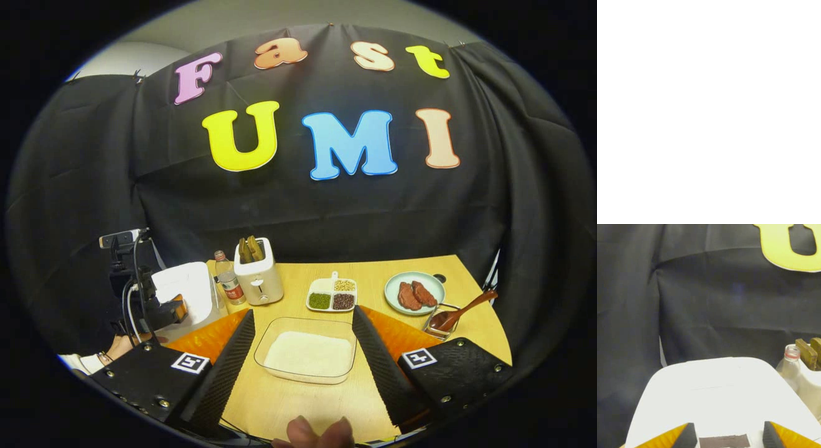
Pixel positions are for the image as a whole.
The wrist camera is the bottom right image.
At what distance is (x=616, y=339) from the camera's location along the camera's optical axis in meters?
0.611

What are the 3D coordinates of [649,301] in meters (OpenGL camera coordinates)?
(-0.306, 0.207, -0.759)

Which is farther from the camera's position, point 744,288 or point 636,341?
point 636,341

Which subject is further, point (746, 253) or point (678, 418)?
point (746, 253)

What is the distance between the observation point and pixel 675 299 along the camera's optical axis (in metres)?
0.749

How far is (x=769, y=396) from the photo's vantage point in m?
0.186

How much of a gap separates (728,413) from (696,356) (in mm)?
641

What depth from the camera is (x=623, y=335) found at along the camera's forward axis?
0.640 meters

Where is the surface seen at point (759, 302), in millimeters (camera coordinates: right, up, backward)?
(193, 156, -591)

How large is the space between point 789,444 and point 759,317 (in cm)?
57.5

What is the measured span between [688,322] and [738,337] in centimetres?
25.6

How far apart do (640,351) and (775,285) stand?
68.2 cm

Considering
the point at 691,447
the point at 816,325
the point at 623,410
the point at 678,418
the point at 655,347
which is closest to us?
the point at 691,447

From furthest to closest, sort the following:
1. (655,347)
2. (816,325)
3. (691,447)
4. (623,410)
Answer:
(655,347) → (623,410) → (816,325) → (691,447)

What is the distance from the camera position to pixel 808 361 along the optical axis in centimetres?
34.0

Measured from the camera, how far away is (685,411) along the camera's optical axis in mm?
175

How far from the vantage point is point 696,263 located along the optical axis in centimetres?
65.9

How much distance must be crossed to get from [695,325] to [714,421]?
2.030 feet

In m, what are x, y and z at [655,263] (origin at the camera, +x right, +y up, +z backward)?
(-0.304, 0.457, -0.751)

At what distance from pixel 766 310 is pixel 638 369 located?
0.654 meters

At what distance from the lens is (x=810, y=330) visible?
1.725 ft

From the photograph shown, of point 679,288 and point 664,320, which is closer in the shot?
point 679,288

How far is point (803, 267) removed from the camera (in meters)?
0.470
